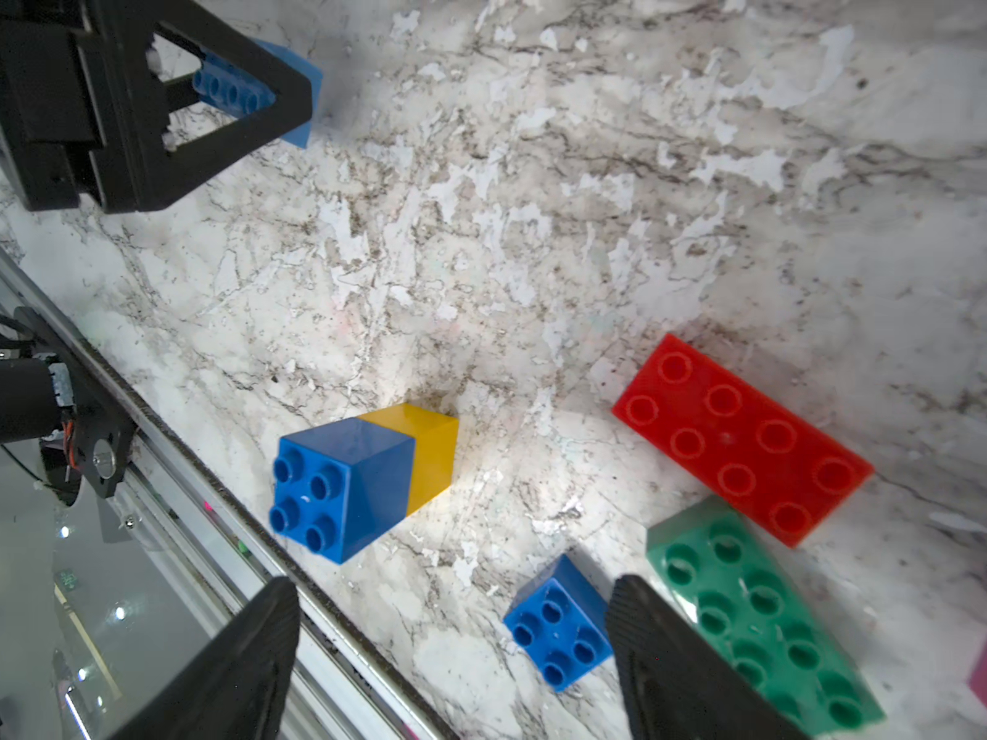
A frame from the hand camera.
From the camera's view, is it untrue that the lego at pixel (759, 456) is not to the left of the blue block at pixel (343, 464)?

no

Which side should I shove the lego at pixel (759, 456) from, right or left, so it slides out of the frame across the closer side edge?

left

